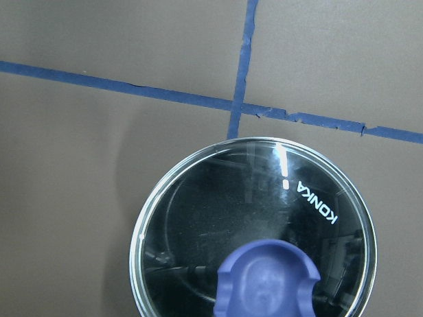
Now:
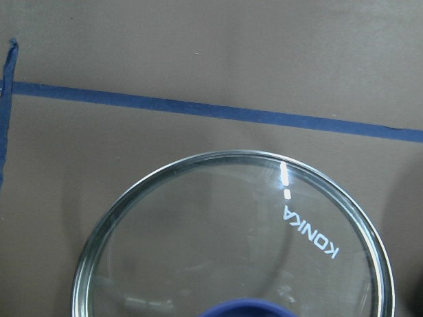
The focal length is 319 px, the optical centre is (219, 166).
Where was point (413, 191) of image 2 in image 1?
[146, 139]
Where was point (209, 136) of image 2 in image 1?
out of view
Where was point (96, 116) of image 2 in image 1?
out of view
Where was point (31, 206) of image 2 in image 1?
out of view
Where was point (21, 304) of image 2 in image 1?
out of view
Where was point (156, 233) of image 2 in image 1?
out of view
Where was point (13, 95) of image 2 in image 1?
out of view
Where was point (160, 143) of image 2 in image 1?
out of view
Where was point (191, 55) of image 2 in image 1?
out of view
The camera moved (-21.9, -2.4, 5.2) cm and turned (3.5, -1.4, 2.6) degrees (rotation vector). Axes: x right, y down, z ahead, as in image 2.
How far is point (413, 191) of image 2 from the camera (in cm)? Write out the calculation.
In image 1: (146, 139)
Lens distortion: small
Corrected for the turn = (146, 139) rotated by (-3.5, 1.4, -2.6) degrees = (154, 162)
Shift in x = 154 − 413 = -259 px
Pixels from centre = 154 − 219 = -65 px
Depth = (focal length × move right − pixels from centre × move ahead) / shift = (319 × (-21.9) − (-65) × 5.2) / (-259) = (-6986.1 − (-338)) / (-259) = -6648.1 / (-259) = 25.7 cm
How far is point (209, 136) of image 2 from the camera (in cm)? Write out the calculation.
In image 1: out of view, so can't triangulate
Depth ≈ 25.2 cm
